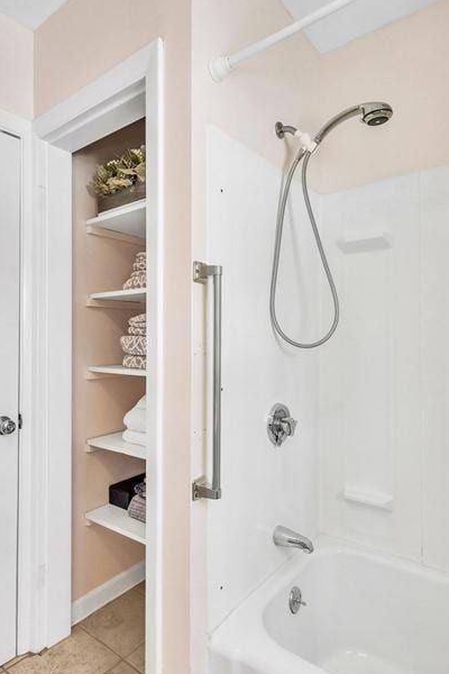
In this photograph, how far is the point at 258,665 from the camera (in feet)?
3.62

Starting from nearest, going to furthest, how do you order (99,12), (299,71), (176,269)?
(176,269), (99,12), (299,71)

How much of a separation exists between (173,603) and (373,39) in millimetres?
2135

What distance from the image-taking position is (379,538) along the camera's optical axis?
1681mm

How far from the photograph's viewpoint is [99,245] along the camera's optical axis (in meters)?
2.02

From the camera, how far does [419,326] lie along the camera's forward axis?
1.60 metres

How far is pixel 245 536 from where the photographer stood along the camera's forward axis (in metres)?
1.37

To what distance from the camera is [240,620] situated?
126cm

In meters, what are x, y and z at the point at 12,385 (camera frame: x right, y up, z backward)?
(-0.83, -0.19, -1.66)

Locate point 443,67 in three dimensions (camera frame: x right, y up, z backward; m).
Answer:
(0.79, 0.97, -1.57)

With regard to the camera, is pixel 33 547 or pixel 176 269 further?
pixel 33 547

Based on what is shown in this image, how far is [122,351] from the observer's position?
2107 mm

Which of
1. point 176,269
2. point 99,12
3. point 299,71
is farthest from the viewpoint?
point 299,71

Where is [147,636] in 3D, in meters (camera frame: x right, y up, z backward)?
(-0.23, -0.87, -1.24)

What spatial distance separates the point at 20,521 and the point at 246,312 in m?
1.23

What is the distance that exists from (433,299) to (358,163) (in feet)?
2.08

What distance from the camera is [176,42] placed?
120 centimetres

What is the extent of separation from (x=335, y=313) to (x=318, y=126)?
2.75 ft

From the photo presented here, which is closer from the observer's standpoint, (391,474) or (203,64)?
(203,64)

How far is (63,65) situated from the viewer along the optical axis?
62.5 inches

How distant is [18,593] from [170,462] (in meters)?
1.03

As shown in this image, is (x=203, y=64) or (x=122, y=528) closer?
(x=203, y=64)

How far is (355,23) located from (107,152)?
1170 millimetres
